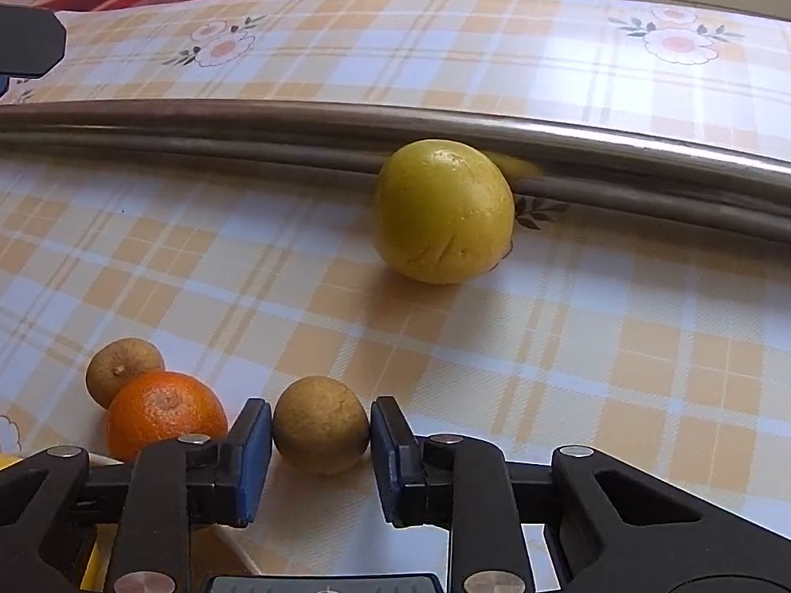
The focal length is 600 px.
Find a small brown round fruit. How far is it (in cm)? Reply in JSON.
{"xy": [321, 431], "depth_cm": 13.3}
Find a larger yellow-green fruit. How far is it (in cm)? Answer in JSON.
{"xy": [444, 212], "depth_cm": 16.9}
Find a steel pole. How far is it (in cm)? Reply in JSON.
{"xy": [189, 123], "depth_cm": 26.3}
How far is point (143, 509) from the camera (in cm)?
7.4
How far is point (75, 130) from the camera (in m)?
0.31
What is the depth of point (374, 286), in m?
0.21
